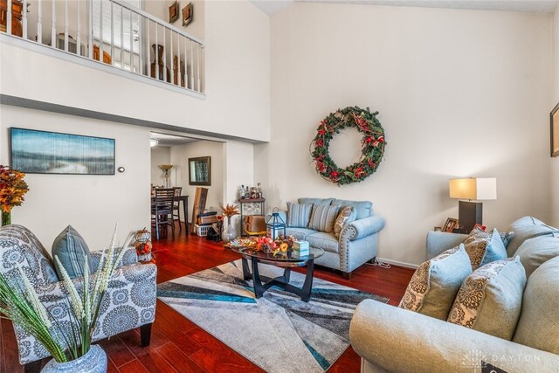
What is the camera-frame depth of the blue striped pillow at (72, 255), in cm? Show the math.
Opposite edges: (70, 225), (71, 278)
True size across the line of sight ~ 35.7 cm
Apparent size = sqrt((71 - 70)**2 + (278 - 225)**2) = 53 px
Focal length ~ 260 px
Depth = focal length * true size / apparent size = 260 * 35.7 / 53 = 175.1 cm
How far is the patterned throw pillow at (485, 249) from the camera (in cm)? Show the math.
Opposite edges: (466, 251), (502, 238)
True size across the line of sight ~ 23.6 cm
Apparent size = sqrt((502 - 466)**2 + (251 - 238)**2) = 38 px
Depth = focal length * true size / apparent size = 260 * 23.6 / 38 = 161.5 cm
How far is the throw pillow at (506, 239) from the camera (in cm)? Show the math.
Opposite edges: (505, 232), (505, 248)
True size across the line of sight ~ 12.7 cm
Apparent size = 248 - 232 = 16 px
Depth = focal length * true size / apparent size = 260 * 12.7 / 16 = 206.4 cm
